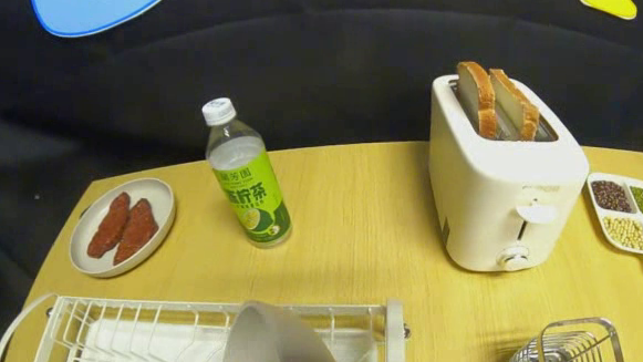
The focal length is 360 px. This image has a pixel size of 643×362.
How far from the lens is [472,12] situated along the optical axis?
1.539 feet

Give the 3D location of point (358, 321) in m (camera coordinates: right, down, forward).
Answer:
(0.036, 0.160, 0.335)

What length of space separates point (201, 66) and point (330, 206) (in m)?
0.331

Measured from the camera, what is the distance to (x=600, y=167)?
0.487m

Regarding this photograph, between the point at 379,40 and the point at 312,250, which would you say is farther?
the point at 379,40

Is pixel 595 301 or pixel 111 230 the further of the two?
pixel 111 230

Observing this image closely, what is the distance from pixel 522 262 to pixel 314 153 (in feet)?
1.251

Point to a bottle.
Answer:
(248, 175)

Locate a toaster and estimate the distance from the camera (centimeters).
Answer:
(503, 186), 27.4 centimeters

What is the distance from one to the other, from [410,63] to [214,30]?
0.992 ft

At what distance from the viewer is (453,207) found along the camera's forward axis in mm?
354

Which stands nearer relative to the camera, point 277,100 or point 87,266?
point 87,266

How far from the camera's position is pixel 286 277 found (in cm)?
40.6

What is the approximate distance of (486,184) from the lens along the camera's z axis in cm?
28.1

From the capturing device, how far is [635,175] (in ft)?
1.522

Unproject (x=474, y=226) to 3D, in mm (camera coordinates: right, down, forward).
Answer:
(144, 44, 320)

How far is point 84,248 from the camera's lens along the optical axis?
1.610 feet

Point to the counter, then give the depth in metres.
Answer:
(403, 220), 0.452 metres

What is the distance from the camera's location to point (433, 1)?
1.515 ft

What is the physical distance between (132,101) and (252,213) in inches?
14.90
